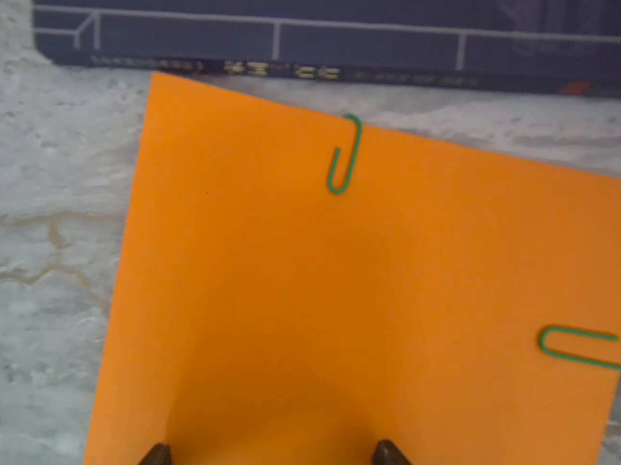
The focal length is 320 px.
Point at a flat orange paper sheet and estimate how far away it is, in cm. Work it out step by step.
Pixel: (329, 294)
Opposite edges: (109, 322), (605, 426)
Apparent size = sqrt((605 - 109)^2 + (426 - 322)^2) = 507 px
Actual size ≈ 14.4 cm
Depth = focal length * actual size / apparent size = 320 * 14.4 / 507 = 9.1 cm
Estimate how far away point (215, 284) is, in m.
0.092
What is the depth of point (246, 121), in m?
0.090
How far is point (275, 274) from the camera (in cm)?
9.1
